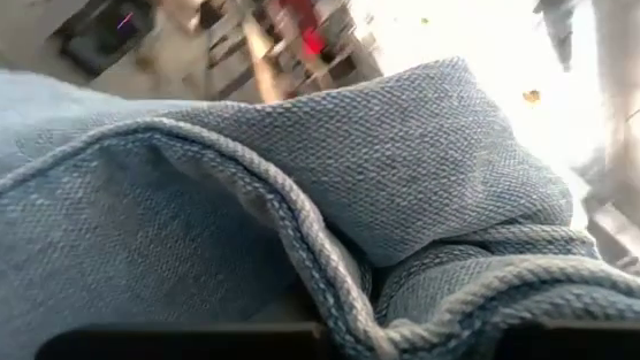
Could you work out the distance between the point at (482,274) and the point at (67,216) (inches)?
3.4
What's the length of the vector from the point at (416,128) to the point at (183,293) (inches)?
2.6
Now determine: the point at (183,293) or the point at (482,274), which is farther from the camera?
point at (183,293)
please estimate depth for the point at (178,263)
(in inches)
3.5
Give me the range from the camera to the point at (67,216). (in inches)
3.2
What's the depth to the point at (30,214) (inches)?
3.2
